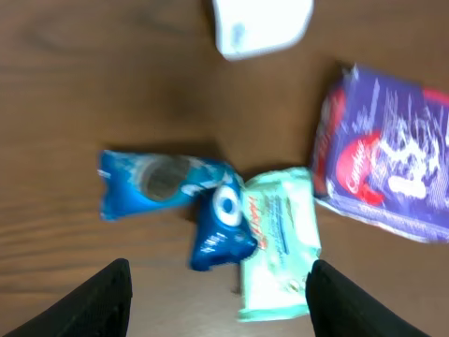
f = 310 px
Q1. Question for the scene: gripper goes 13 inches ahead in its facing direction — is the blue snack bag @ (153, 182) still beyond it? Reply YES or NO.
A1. NO

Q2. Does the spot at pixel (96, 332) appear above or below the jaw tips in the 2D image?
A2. Below

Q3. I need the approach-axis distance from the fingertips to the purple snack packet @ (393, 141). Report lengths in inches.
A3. 6.3 inches

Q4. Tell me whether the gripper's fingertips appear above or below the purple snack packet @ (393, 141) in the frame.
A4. Below

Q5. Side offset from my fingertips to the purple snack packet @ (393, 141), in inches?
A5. Right by 5.7 inches

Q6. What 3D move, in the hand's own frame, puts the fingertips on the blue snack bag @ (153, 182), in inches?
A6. Left by 2.1 inches, down by 2.0 inches and forward by 6.0 inches

